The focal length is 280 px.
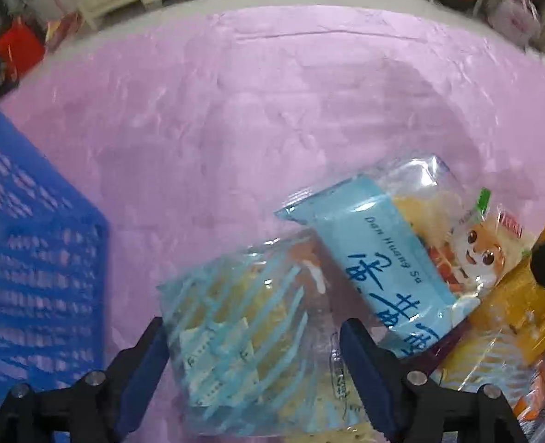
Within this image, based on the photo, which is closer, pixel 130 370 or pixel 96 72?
pixel 130 370

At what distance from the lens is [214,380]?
0.292 feet

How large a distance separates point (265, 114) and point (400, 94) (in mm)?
92

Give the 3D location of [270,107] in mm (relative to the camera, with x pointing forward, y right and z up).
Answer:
(163, 0, 69)

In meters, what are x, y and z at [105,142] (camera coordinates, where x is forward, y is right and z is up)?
(0.165, -0.113, 0.057)

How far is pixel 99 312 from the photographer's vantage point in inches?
5.08

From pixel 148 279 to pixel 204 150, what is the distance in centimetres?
7.8

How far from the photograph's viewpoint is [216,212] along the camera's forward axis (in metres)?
0.143

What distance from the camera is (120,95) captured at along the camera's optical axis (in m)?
0.179

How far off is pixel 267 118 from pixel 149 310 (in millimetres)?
125

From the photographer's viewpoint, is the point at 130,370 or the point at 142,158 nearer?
the point at 130,370

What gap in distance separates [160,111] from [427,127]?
6.81 inches

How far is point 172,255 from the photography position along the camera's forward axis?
137 mm

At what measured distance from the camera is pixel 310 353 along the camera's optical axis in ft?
0.310

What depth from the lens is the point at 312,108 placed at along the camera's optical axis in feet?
0.529

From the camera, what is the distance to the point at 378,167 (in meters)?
0.145

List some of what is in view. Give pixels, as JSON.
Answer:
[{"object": "cartoon-printed packet", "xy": [477, 250]}, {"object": "light-blue packet", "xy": [385, 268]}]

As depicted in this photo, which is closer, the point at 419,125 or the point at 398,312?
the point at 398,312
